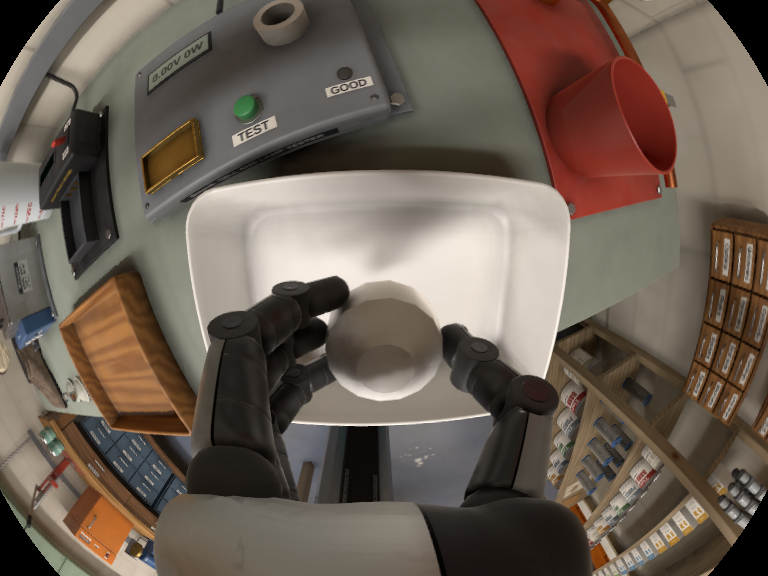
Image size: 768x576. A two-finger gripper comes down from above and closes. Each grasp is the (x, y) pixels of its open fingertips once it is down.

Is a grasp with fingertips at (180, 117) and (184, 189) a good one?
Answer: Yes

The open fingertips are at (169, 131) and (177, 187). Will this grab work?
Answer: Yes

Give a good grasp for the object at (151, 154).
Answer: [[167, 127], [176, 193]]

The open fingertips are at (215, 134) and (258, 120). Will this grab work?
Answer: No

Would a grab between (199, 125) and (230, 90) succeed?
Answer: No

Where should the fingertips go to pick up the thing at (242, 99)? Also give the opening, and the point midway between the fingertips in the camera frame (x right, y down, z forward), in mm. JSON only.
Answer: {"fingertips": [[233, 128], [266, 91]], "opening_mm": 44, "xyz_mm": [-118, -157, 171]}

